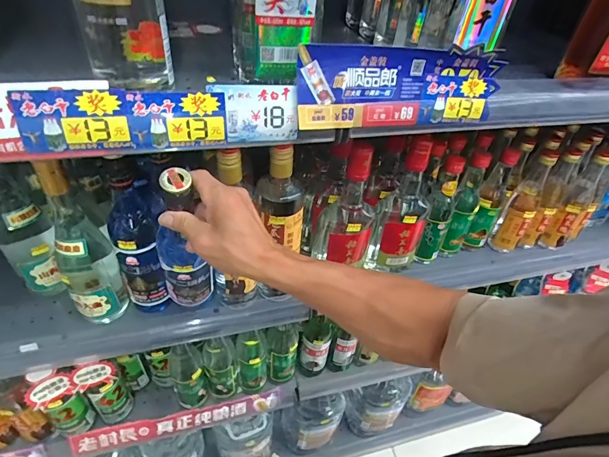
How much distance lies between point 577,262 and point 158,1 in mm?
864

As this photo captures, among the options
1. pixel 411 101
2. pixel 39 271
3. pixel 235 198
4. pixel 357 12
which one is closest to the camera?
pixel 235 198

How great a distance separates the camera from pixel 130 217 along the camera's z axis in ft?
1.556

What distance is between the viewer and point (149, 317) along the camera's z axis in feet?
1.881

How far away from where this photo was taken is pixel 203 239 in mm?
349

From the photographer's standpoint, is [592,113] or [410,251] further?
[410,251]

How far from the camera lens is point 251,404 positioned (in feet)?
2.687

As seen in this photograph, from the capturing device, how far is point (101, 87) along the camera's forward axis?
0.326 meters

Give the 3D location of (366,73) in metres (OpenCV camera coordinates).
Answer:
(0.065, -0.161, 0.387)

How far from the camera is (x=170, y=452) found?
871 millimetres

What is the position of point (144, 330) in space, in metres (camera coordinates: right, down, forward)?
(-0.247, 0.158, 0.574)

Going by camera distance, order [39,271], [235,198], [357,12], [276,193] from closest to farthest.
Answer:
[235,198] < [276,193] < [39,271] < [357,12]

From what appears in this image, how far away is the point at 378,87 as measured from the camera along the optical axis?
1.306ft

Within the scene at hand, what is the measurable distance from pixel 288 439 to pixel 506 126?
976 millimetres

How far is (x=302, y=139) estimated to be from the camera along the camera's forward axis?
400mm

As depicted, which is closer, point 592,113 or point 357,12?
point 592,113

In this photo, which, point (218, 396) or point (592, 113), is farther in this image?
point (218, 396)

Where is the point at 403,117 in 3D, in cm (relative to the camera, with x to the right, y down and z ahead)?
(11.2, -12.5, 42.2)

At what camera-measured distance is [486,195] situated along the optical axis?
680 millimetres

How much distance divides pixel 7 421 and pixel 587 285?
1291 mm

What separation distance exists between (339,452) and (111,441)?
26.08 inches

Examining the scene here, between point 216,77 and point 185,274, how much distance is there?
0.234 metres

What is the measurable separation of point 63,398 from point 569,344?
0.743 m
